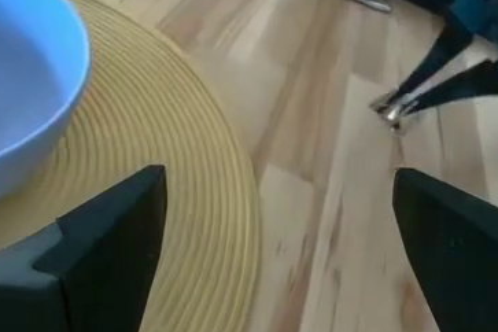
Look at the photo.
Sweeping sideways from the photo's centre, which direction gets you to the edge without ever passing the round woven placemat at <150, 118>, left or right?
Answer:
Right
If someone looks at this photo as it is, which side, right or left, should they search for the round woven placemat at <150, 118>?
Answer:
Left
